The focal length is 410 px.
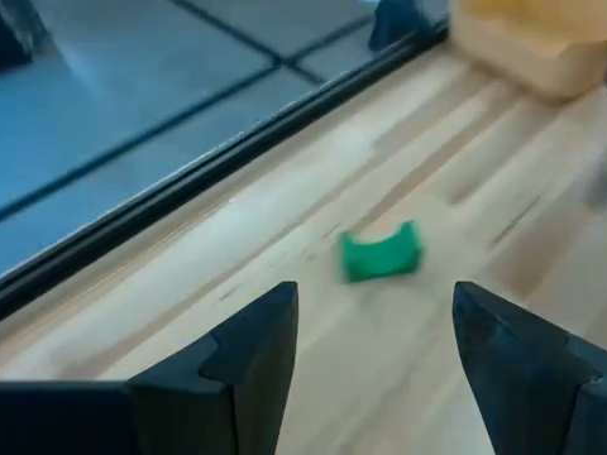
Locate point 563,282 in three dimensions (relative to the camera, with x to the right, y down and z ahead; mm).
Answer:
(202, 43, 299)

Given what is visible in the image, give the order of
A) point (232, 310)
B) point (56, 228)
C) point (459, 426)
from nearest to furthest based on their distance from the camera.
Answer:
point (459, 426) < point (232, 310) < point (56, 228)

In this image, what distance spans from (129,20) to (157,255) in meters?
2.703

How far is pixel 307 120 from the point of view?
0.444m

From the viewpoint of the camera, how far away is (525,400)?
69 millimetres

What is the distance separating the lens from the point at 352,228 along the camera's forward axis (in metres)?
0.354

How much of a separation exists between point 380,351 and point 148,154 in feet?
5.571

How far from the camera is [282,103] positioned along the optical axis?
1.899m

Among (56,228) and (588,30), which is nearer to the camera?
(588,30)

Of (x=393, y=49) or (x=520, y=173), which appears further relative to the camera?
(x=393, y=49)

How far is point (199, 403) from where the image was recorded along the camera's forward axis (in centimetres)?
4.9

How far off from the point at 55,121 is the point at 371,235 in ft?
6.909

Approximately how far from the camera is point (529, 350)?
68mm

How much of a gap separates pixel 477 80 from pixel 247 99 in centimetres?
161.3

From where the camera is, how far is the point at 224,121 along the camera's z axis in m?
1.861

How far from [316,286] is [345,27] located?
2291 millimetres

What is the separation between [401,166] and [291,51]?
1993 millimetres

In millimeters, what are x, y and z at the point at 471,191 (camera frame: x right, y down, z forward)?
(155, -33, 365)

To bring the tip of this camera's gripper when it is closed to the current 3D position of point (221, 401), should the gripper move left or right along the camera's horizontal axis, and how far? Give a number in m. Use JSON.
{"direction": "left", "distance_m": 0.032}

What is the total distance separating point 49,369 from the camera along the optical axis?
30.7 cm

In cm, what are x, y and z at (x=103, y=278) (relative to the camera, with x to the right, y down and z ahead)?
(-16.3, 4.2, 35.1)

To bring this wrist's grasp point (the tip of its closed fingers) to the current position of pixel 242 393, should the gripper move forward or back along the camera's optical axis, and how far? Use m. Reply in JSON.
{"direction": "back", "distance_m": 0.045}

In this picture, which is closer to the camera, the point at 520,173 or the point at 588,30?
the point at 520,173

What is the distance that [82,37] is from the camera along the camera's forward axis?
2.491 meters

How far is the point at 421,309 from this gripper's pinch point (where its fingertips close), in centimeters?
20.8

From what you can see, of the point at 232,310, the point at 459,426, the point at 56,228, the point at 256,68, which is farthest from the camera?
the point at 256,68

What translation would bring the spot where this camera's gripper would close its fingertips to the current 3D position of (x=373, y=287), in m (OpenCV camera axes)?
(0.034, 0.027, 0.208)
